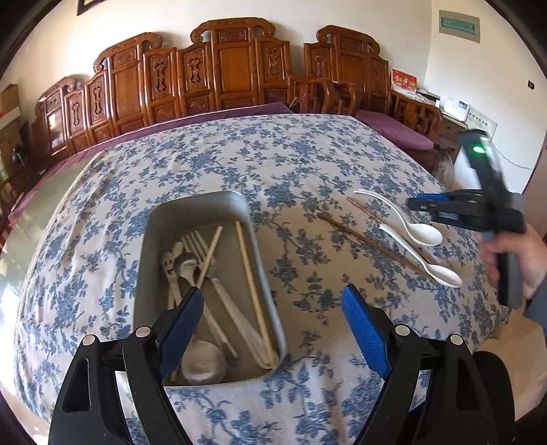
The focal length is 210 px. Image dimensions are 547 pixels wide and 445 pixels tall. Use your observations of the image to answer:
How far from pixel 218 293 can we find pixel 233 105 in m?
1.246

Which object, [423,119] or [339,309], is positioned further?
[423,119]

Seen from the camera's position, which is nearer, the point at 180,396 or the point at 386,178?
the point at 180,396

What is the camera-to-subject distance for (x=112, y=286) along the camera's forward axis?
210 mm

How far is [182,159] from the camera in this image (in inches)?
16.84

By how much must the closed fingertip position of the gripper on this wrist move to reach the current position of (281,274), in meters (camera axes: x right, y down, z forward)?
(0.010, 0.013, 0.107)

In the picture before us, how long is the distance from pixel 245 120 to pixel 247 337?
2.052ft

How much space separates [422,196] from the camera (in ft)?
0.840

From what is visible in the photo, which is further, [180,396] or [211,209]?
[211,209]

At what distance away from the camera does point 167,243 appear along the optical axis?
250mm

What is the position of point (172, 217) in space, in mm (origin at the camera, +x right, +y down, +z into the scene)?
(-130, -19, 251)

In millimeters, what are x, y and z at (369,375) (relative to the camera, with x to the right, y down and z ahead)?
(94, 139, 155)

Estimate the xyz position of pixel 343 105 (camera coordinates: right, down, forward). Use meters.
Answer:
(0.346, -0.623, 0.854)

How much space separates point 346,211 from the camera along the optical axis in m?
0.311

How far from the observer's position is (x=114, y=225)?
286 mm

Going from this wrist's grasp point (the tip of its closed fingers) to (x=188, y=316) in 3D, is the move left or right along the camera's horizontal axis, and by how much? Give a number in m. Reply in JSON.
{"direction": "left", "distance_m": 0.042}

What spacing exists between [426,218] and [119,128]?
158.3 cm

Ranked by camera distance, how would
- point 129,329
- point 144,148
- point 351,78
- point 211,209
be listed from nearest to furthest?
point 129,329 → point 211,209 → point 144,148 → point 351,78

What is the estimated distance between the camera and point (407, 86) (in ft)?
3.740

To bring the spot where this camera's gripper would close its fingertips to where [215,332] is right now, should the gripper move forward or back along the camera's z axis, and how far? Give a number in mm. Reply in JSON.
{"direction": "forward", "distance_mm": 57}

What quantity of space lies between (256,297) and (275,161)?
0.285 m

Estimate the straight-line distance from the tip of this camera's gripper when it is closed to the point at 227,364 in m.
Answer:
0.096

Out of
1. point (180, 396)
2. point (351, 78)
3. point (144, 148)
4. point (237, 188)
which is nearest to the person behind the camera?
point (180, 396)

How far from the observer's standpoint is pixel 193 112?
1072 mm

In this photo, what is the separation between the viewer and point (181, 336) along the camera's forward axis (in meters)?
0.081

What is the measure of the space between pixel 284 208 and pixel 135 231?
237 mm

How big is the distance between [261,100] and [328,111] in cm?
57.1
